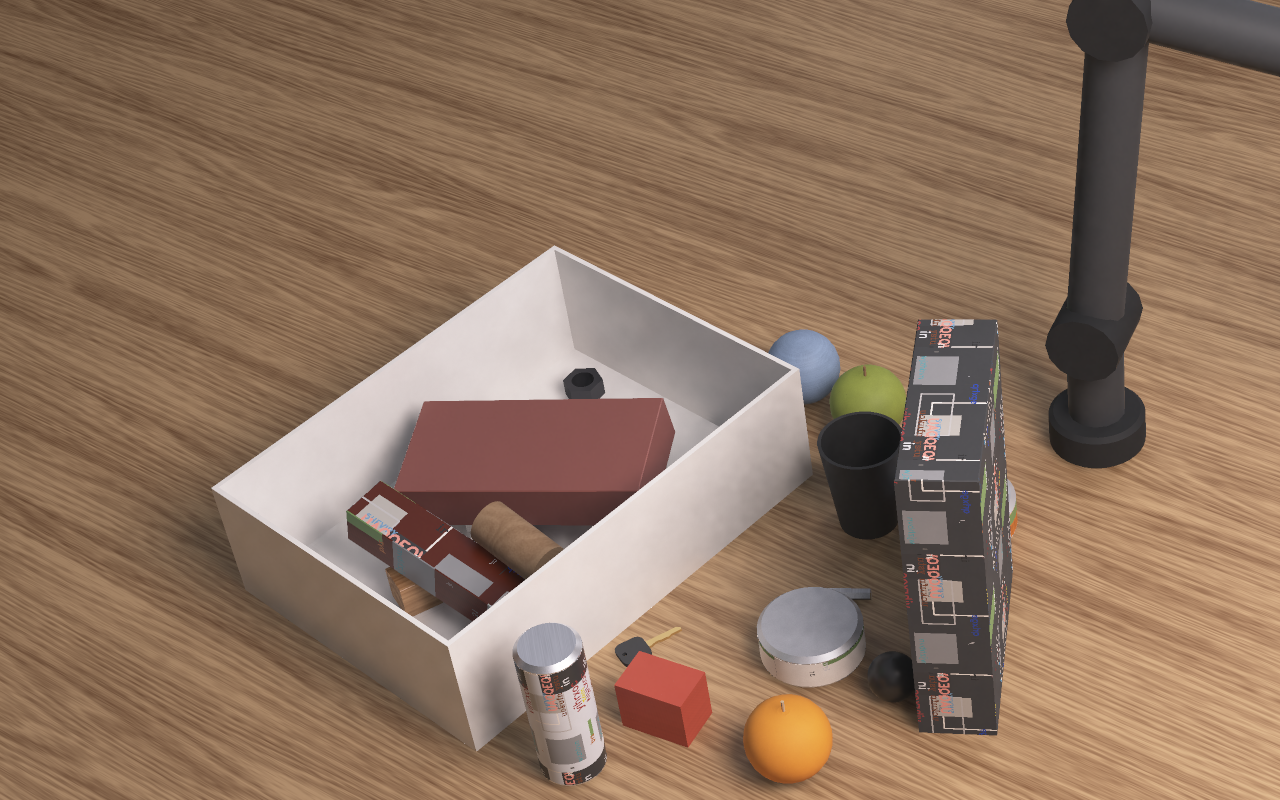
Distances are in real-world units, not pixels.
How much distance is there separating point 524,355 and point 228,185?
0.508m

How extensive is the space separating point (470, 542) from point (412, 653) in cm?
13.5

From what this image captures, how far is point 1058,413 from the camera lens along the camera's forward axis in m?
2.144

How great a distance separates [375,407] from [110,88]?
81.9cm

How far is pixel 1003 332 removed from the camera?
2.290m

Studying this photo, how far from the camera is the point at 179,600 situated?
217.2cm

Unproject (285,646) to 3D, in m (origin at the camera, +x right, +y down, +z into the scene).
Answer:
(-0.297, 0.207, 2.110)

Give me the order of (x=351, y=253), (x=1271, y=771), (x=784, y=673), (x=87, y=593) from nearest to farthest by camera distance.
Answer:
(x=1271, y=771) → (x=784, y=673) → (x=87, y=593) → (x=351, y=253)

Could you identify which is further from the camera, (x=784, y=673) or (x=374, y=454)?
(x=374, y=454)

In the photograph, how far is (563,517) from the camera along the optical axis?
83.05 inches

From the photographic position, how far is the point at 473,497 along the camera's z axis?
2.114 meters

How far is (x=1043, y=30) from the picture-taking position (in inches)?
104.56

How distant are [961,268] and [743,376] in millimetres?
313

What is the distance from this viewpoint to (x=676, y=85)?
267.4 centimetres

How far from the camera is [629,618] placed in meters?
2.068

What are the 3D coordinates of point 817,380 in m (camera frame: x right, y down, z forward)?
(0.156, -0.017, 2.211)

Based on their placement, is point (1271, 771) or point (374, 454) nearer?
point (1271, 771)
